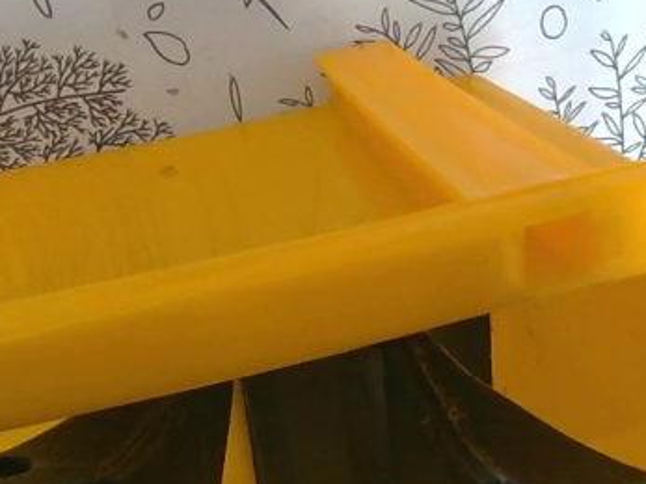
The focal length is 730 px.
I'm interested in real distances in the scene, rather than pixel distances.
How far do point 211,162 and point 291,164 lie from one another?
0.048 feet

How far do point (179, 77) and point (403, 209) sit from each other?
0.055 meters

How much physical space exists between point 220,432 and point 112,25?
0.238 feet

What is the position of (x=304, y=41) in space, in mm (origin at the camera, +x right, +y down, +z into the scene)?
(-3, -37, 133)

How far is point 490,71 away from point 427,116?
1.86 inches

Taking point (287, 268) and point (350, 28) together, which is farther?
point (350, 28)

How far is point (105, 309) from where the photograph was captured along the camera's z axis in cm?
6.2

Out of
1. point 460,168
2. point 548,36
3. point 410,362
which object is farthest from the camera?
point 548,36

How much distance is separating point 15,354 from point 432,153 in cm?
5.5

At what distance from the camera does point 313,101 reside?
5.45 inches

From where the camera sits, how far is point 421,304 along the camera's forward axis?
0.069 m

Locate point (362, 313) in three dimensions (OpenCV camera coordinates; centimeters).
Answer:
(0.4, 0.7, 6.8)

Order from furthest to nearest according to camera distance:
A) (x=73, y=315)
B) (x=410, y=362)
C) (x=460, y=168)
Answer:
(x=410, y=362)
(x=460, y=168)
(x=73, y=315)

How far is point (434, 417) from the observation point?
0.092 meters

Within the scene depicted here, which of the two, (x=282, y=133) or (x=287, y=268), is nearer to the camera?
(x=287, y=268)

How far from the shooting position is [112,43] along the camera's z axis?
12.6 cm

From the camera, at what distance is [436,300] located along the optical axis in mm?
69

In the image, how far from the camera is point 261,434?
15.2cm

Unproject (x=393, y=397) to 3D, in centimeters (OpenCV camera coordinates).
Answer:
(1.3, 2.9, 13.6)

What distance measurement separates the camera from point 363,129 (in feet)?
0.376

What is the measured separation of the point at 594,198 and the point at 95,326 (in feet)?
0.151

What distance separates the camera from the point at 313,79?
0.137 meters

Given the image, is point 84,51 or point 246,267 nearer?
point 246,267
